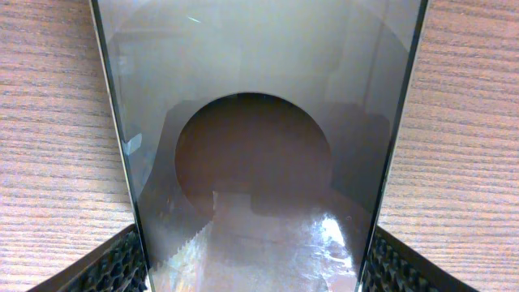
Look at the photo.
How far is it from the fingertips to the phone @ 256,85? 5.5 centimetres, roughly.
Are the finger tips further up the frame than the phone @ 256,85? No.
